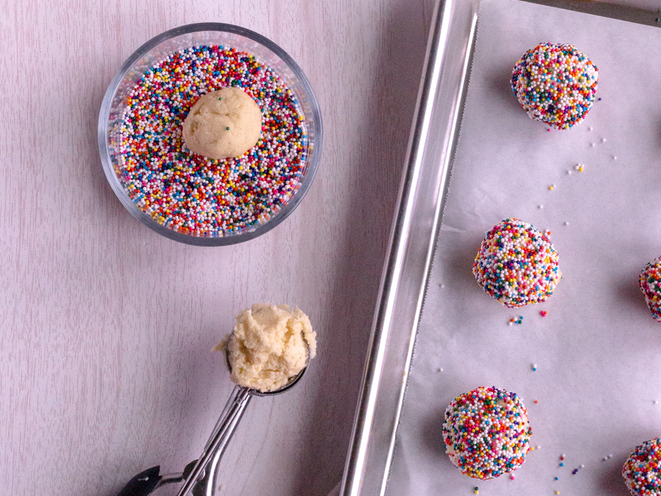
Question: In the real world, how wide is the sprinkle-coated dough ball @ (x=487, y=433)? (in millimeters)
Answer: 38 millimetres

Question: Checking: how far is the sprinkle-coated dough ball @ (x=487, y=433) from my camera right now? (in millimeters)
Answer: 603 millimetres

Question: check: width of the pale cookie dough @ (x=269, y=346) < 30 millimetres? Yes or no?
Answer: No

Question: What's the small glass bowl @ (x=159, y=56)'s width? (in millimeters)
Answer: 98 millimetres

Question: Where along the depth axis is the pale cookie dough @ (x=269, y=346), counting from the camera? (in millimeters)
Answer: 586 millimetres

